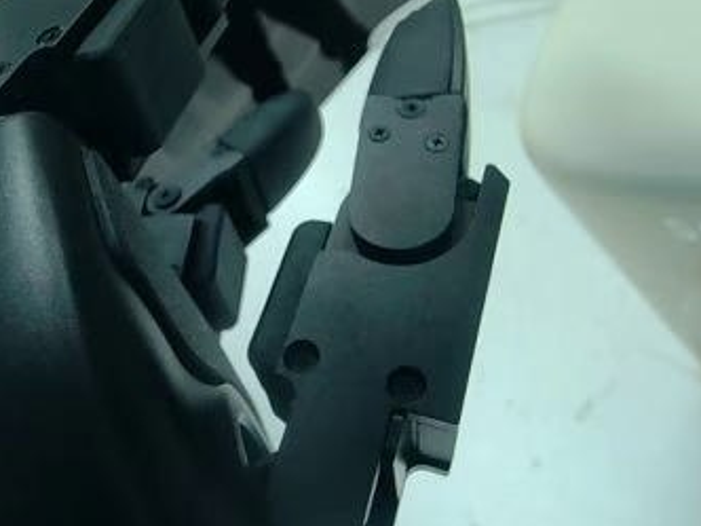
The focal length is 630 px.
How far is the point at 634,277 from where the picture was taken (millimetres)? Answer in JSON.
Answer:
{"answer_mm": 166}
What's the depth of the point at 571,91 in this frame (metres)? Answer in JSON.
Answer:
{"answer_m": 0.138}
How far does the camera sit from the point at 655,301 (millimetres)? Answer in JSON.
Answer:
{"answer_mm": 171}
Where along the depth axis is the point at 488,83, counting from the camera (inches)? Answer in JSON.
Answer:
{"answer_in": 15.4}
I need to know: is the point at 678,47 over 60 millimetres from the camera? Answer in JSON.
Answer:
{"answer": true}
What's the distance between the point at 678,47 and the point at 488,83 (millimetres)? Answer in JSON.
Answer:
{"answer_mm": 274}
